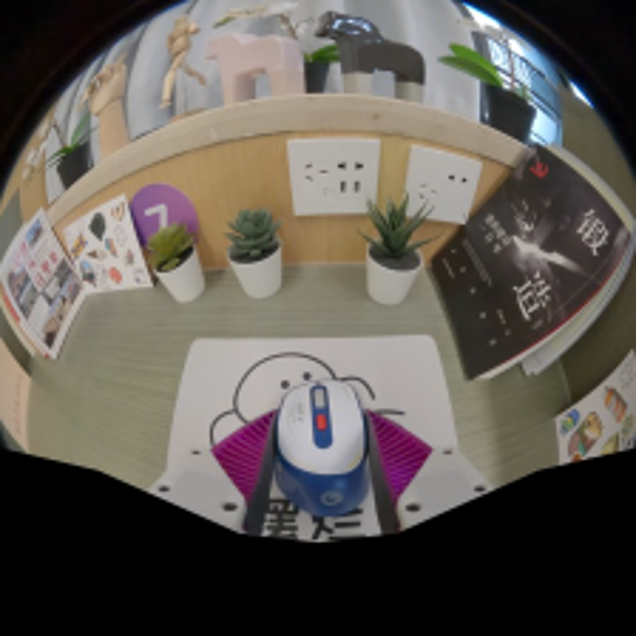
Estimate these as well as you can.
Q1. what depth is pixel (237,410) at
[cm] Round it.
A1. Approximately 20 centimeters.

Q2. Give me the difference in range between pixel (418,180) and pixel (461,441), the first being farther. [cm] Round it.
A2. Approximately 4 centimeters.

Q3. Between pixel (498,336) and pixel (291,183), which is further from where the shot was taken?
A3. Pixel (291,183).

Q4. Compute the depth of pixel (384,367) in camera coordinates. [cm] Round it.
A4. Approximately 22 centimeters.

